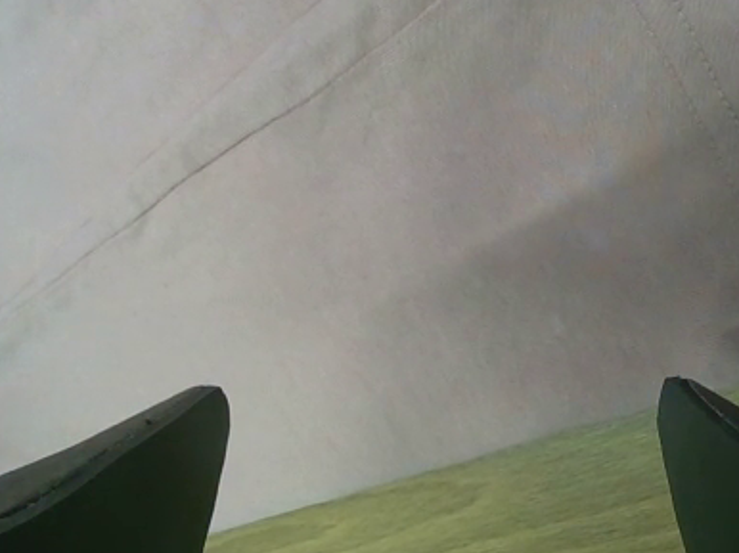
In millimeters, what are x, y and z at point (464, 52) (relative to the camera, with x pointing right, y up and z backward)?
(21, 49, -167)

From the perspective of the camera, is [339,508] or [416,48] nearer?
[416,48]

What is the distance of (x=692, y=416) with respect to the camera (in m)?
0.122

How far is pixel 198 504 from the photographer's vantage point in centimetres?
13.6

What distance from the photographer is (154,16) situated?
0.214 meters

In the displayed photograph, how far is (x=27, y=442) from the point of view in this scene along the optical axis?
1.147ft

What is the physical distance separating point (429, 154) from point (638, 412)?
0.080m

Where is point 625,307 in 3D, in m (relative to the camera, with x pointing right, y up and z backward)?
(0.059, -0.007, -0.168)

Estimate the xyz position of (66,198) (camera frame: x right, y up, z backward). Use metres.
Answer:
(-0.100, 0.026, -0.266)

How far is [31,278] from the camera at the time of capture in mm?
296

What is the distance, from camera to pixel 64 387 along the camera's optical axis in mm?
313

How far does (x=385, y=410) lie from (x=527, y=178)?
0.086m

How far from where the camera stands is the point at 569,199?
166 millimetres

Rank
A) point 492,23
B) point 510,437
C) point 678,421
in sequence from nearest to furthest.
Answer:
1. point 678,421
2. point 492,23
3. point 510,437

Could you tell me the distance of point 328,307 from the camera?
0.720 ft

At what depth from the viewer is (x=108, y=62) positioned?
0.756 feet

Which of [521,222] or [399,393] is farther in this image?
[399,393]

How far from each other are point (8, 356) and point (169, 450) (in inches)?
9.13

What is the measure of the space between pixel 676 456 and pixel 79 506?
0.098 m

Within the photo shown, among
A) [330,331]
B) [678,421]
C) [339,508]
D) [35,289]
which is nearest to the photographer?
[678,421]

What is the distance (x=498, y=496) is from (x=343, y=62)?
0.125 m

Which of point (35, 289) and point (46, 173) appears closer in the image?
point (46, 173)

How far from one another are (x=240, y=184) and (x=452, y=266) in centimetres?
6.8
